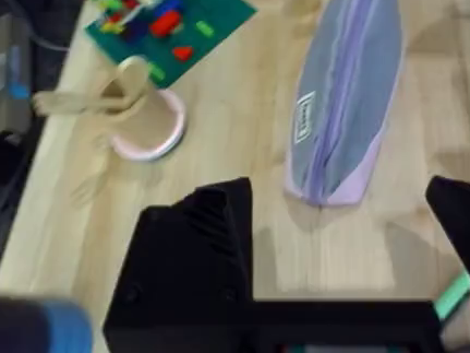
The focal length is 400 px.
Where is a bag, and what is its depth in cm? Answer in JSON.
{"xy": [347, 90], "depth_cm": 28.3}
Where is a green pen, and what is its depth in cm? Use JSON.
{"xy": [455, 294], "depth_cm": 29.3}
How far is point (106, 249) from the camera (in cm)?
38.0
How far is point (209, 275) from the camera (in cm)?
11.0
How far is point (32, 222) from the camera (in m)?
0.41
